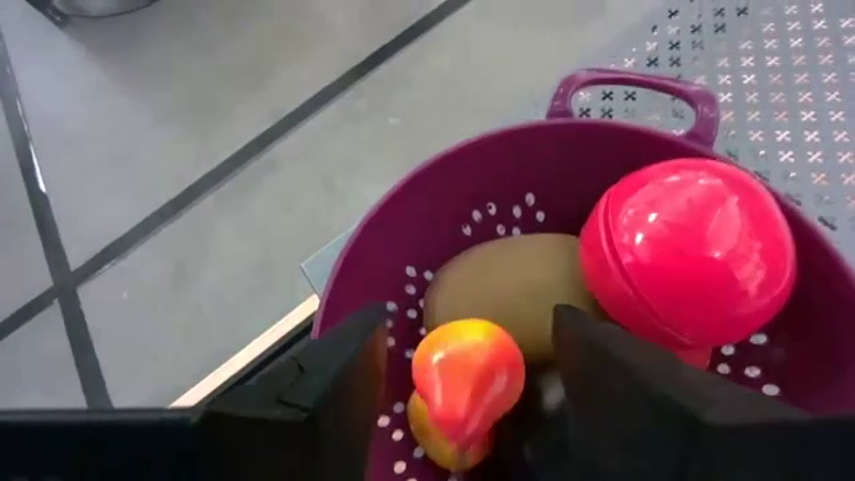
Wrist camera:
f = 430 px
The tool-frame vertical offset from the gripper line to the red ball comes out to 1.6 cm up.
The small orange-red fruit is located 1.6 cm from the end effector's fingertips.
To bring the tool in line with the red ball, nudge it right.
